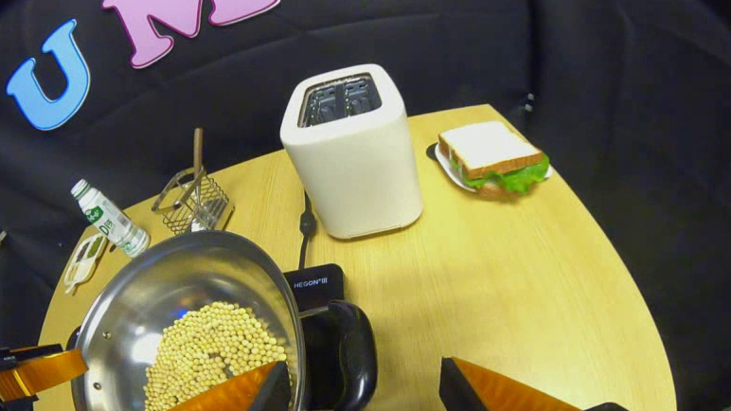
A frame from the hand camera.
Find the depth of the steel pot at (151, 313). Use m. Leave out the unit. 0.262
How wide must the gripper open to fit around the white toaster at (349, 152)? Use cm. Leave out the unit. 11.8
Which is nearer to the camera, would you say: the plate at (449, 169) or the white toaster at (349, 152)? white toaster
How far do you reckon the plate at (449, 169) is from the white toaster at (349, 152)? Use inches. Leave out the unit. 7.0
